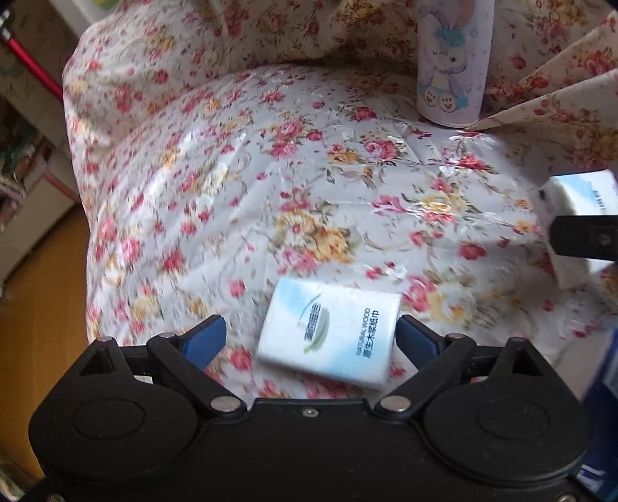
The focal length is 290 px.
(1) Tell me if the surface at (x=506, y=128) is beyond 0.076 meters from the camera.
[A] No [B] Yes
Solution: [B]
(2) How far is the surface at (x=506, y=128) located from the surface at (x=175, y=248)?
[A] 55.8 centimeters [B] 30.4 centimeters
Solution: [B]
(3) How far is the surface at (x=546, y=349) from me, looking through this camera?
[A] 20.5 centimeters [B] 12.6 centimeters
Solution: [B]
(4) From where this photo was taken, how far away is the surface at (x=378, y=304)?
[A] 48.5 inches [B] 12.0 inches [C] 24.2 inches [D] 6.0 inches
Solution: [D]
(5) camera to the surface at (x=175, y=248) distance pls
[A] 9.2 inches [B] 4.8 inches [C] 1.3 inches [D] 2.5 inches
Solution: [A]
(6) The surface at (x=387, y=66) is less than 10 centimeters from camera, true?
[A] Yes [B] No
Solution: [B]
